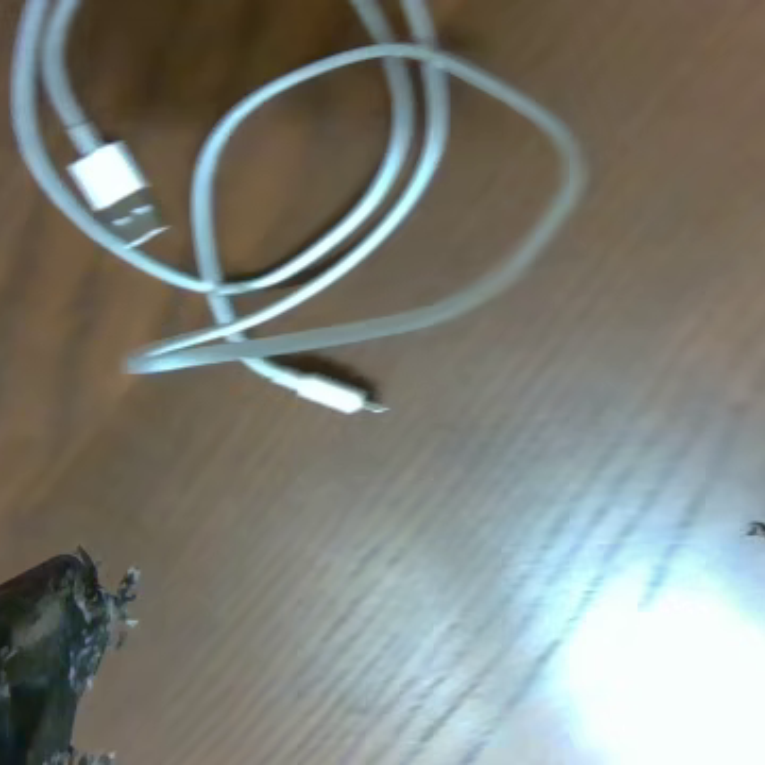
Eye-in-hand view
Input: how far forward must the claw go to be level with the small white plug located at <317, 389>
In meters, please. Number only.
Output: 0.108
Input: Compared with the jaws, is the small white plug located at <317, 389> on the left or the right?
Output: left
